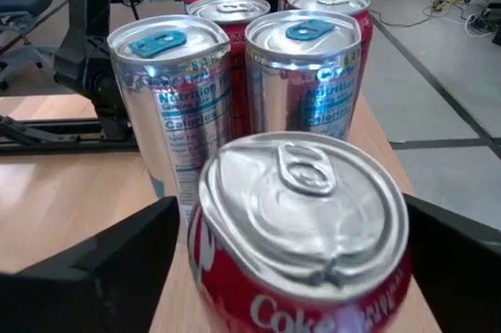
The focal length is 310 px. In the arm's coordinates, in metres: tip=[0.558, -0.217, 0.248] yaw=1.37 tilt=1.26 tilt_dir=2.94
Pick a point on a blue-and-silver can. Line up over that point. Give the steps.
Blue-and-silver can: at (168, 49)
Where the gripper would land: (284, 215)
Gap right in the picture ≈ -0.048 m
Gap up in the picture ≈ 0.062 m
Picture right, in the arm's axes = (cos(yaw), sin(yaw)) = (cos(1.37), sin(1.37)) = (0.199, 0.980)
Picture up, in the arm's axes = (-sin(yaw), cos(yaw)) = (-0.980, 0.199)
Move = gap right × picture right + gap up × picture up = -0.048 × (0.199, 0.980) + 0.062 × (-0.980, 0.199) = (-0.070, -0.035) m
Goal = tip + move = (0.558, -0.217) + (-0.070, -0.035) = (0.488, -0.252) m
Distance to move = √((-0.070)² + (-0.035)²) = 0.078 m
Lined up to begin with (within 0.02 m)? 0.078 ≥ 0.02, so no
